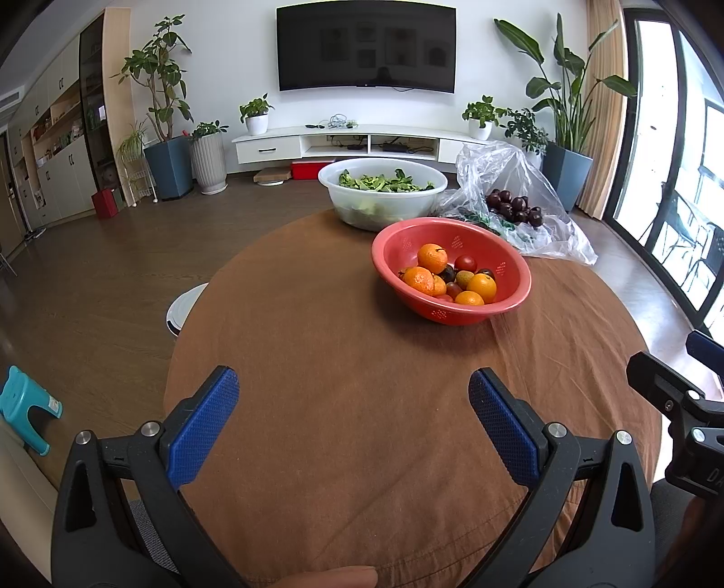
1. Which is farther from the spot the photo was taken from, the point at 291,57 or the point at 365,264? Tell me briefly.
I'd go with the point at 291,57.
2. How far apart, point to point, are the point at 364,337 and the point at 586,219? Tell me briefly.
It comes to 258.1 cm.
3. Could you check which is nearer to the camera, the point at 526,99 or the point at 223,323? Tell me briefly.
The point at 223,323 is nearer the lens.
